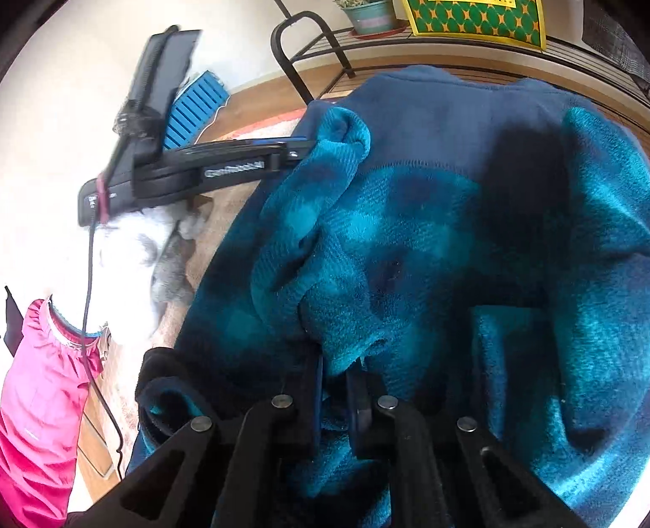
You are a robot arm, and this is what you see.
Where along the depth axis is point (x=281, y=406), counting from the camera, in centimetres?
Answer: The depth is 6.8 centimetres.
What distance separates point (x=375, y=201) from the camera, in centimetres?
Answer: Its depth is about 14.4 centimetres.
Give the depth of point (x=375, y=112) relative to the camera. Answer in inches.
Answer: Approximately 7.4 inches.
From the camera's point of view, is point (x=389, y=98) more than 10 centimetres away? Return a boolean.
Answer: True
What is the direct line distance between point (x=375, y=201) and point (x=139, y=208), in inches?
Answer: About 5.1 inches, straight-line.
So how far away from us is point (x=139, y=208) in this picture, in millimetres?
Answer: About 106 millimetres from the camera.
